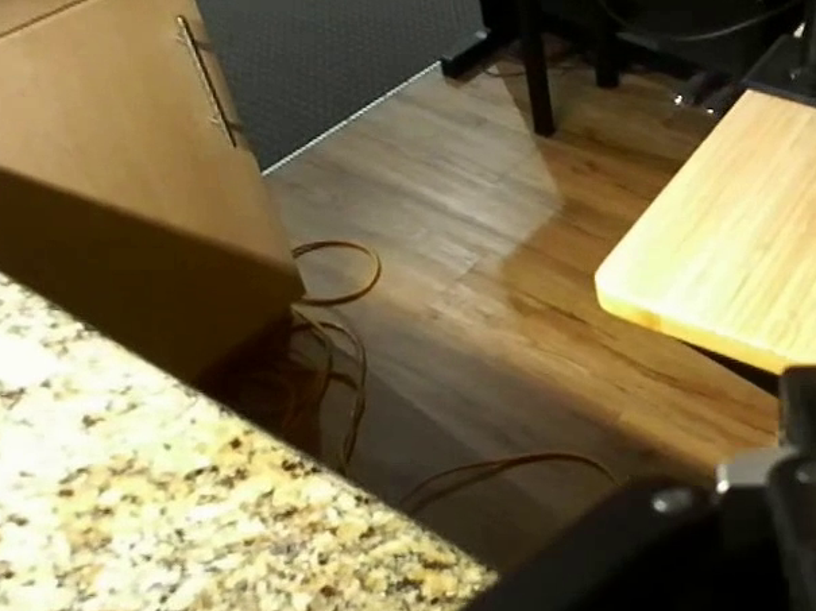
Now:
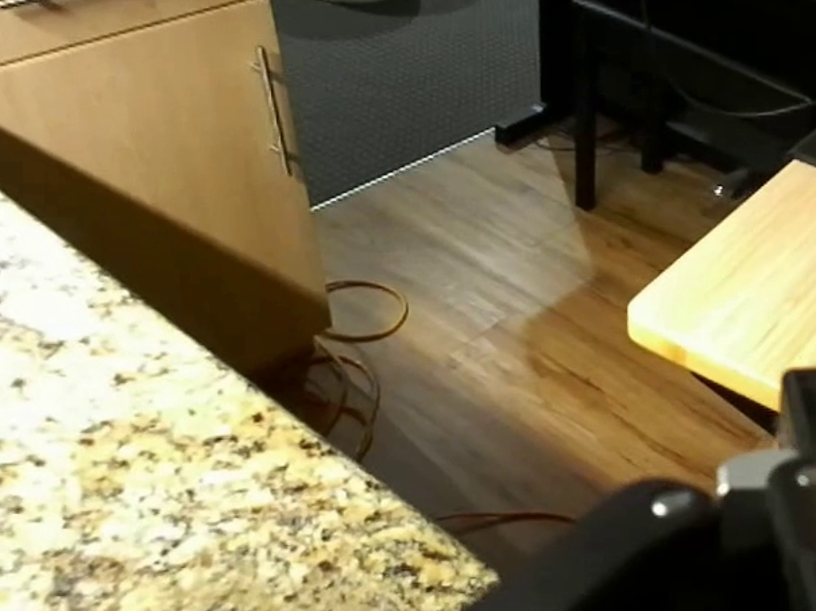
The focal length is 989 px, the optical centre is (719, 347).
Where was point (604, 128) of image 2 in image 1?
[553, 47]
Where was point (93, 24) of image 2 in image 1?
[0, 19]
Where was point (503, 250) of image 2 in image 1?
[467, 189]
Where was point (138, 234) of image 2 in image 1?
[90, 230]
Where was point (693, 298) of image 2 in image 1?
[660, 259]
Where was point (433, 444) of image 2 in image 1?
[427, 398]
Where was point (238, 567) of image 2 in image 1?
[239, 604]
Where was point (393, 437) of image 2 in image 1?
[385, 396]
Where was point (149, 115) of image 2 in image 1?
[77, 106]
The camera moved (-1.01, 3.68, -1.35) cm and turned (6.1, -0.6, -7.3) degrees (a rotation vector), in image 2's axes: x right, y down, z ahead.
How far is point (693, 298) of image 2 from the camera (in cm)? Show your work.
Match in image 1: (660, 259)
Lens distortion: small
Corrected for the turn = (660, 259) rotated by (-6.1, 0.6, 7.3) degrees = (676, 358)
Disparity in y = 358 - 298 = 60 px
Pixels from centre = 358 - 347 = 11 px
Depth = (focal length · move down - pixels from centre · move ahead) / disparity = (989 · 3.68 - 11 · (-1.35)) / 60 = (3639.52 - (-14.85)) / 60 = 3654.37 / 60 = 60.9 cm
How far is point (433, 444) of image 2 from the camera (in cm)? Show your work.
Match in image 1: (427, 398)
Lens distortion: small
Corrected for the turn = (427, 398) rotated by (-6.1, 0.6, 7.3) degrees = (425, 467)
Disparity in y = 467 - 444 = 23 px
Pixels from centre = 467 - 347 = 120 px
Depth = (focal length · move down - pixels from centre · move ahead) / disparity = (989 · 3.68 - 120 · (-1.35)) / 23 = (3639.52 - (-162)) / 23 = 3801.52 / 23 = 165.3 cm
